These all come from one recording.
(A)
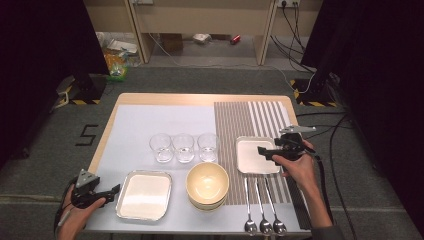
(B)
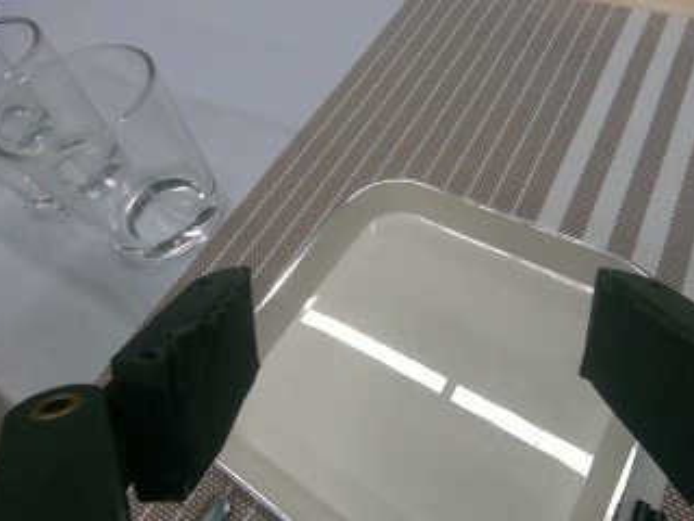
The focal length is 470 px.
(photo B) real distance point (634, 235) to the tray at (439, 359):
0.110 m.
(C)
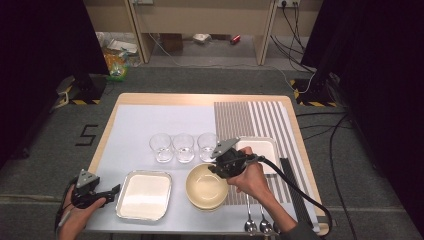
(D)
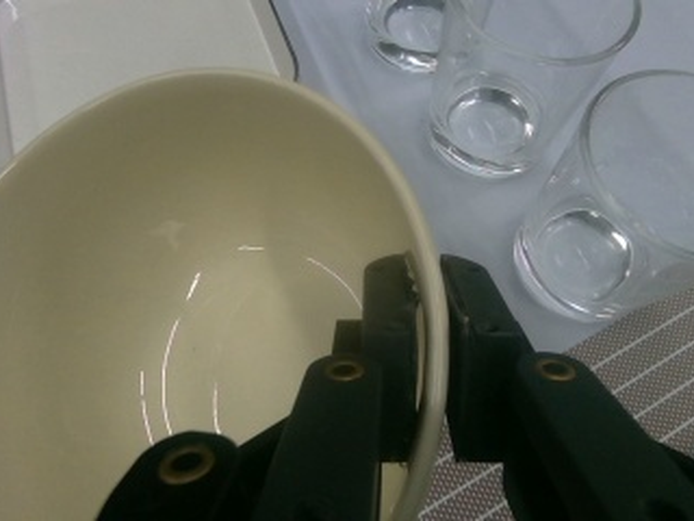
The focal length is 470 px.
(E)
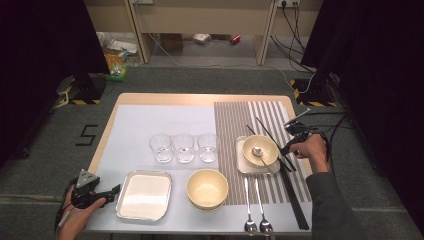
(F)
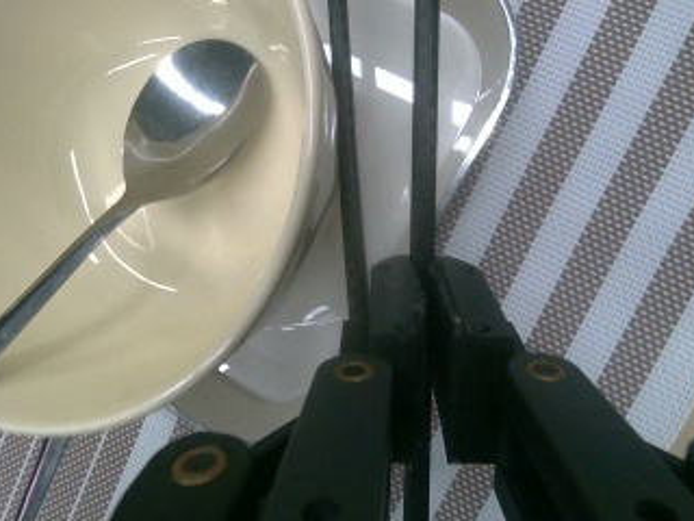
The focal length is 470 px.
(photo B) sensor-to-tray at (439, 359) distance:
0.198 m.
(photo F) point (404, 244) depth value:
0.144 m.
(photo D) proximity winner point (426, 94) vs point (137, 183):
Point (137, 183).
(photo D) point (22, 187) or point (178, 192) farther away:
Point (178, 192).
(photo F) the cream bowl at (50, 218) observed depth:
0.146 m.
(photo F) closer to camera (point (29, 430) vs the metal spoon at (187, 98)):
Point (29, 430).
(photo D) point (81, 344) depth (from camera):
0.164 m.
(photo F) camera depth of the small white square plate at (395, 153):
0.143 m.
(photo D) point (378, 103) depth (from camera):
0.254 m.
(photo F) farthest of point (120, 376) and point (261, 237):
Point (261, 237).
